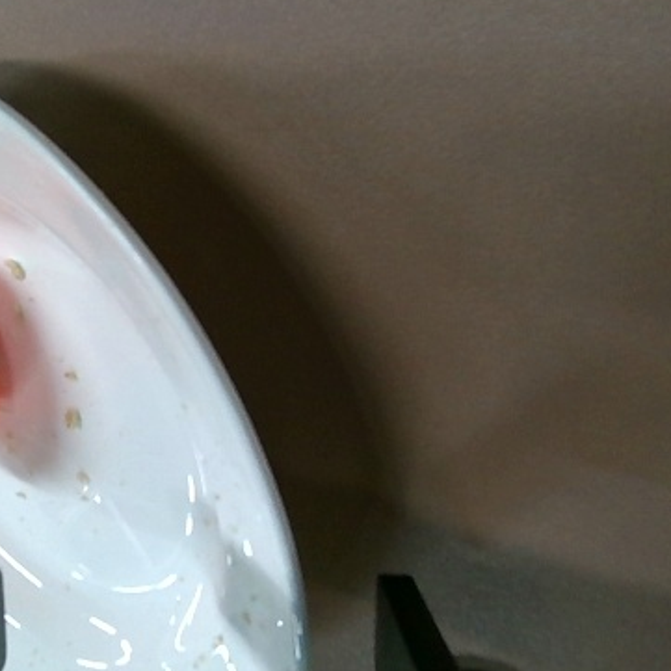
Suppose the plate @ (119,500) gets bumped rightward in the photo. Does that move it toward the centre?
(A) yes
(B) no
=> A
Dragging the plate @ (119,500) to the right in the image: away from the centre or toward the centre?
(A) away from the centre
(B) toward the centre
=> B
